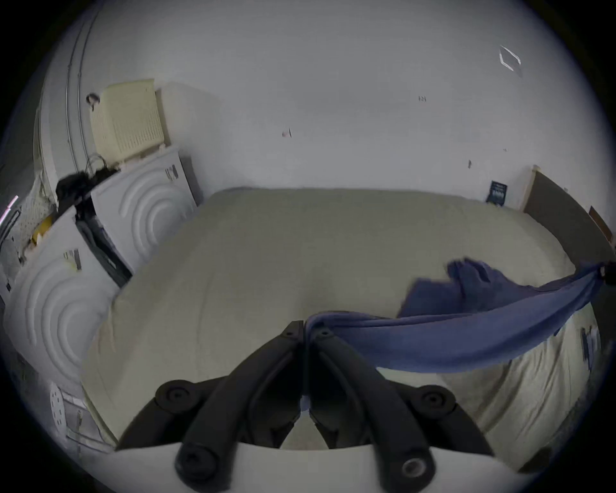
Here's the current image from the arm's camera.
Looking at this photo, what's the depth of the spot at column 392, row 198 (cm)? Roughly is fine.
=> Approximately 70 cm
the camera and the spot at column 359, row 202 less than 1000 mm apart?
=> Yes
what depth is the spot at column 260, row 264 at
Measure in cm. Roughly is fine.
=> Approximately 45 cm
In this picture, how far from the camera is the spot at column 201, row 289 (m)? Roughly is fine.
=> Approximately 0.39 m
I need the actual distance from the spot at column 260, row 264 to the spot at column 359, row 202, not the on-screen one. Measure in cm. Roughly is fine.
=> Approximately 46 cm
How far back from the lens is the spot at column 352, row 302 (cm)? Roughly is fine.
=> Approximately 34 cm
